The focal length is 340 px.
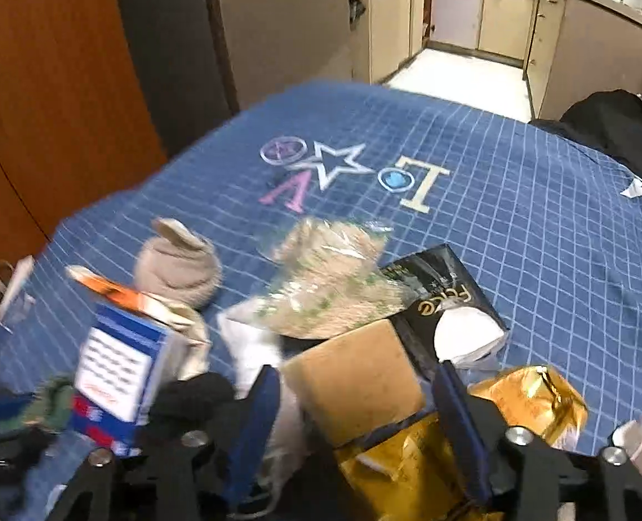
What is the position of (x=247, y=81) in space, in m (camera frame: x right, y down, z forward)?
(-0.182, -0.427, 0.718)

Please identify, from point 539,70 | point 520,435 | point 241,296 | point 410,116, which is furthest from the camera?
point 539,70

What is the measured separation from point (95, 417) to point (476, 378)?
0.180 metres

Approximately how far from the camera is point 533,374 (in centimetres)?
11.0

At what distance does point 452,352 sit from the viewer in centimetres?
13.9

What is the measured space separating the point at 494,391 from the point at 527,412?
0.052ft

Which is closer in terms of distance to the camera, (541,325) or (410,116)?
(541,325)

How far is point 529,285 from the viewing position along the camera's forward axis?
17.4cm

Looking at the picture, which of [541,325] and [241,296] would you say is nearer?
[541,325]

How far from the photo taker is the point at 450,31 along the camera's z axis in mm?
2157

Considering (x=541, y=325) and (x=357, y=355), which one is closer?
(x=357, y=355)

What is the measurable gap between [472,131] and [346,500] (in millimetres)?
319

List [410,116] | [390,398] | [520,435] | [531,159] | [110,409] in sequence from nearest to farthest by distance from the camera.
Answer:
[520,435]
[390,398]
[110,409]
[531,159]
[410,116]

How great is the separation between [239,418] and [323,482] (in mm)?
66

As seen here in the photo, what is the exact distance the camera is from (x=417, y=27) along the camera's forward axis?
186.0cm

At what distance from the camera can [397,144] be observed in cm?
28.4

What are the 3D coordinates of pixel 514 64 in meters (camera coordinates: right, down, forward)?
(1.472, -1.630, 2.067)

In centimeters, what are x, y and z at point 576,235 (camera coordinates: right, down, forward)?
(18.1, -2.2, 19.3)

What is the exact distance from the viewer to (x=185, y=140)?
2.885 ft

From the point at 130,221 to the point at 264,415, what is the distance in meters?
0.242

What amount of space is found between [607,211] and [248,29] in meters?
0.767

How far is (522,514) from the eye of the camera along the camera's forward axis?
41 millimetres

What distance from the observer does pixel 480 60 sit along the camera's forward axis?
2135 mm
